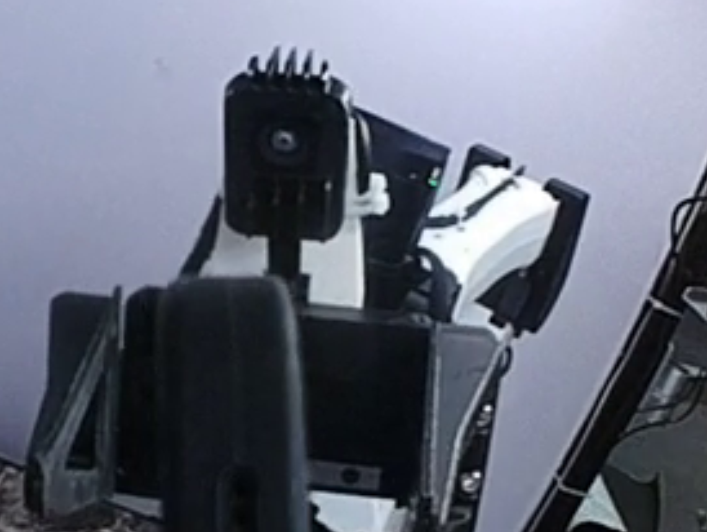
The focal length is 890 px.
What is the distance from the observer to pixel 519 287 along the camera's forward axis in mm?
616

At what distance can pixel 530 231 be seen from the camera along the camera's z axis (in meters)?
0.57

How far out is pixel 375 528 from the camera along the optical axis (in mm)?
607

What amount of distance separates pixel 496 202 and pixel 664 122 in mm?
302

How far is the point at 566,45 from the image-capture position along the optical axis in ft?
2.49

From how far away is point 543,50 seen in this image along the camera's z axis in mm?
760

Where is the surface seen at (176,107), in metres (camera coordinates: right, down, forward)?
(-0.155, -0.141, 0.765)

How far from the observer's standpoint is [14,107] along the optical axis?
0.76 m

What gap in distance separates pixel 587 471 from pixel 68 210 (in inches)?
22.25

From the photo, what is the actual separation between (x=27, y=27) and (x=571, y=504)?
0.70m

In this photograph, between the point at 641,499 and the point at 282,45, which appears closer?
the point at 282,45

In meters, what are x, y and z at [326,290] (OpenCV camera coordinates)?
(-0.010, 0.009, 0.339)

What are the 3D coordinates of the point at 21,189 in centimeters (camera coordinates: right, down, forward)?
(-30.7, -7.1, 78.1)

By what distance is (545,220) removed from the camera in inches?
22.99

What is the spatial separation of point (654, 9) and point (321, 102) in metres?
0.61

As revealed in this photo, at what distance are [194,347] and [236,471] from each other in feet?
0.04

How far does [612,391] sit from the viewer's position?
2.748 feet

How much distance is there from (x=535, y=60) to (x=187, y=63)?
0.31m

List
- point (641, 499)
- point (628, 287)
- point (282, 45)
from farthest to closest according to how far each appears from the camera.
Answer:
point (641, 499)
point (628, 287)
point (282, 45)

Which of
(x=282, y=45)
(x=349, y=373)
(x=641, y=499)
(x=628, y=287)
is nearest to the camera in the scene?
(x=349, y=373)

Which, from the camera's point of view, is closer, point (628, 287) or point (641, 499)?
point (628, 287)

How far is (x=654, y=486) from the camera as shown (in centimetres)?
372.4

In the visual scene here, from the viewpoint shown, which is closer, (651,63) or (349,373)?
(349,373)
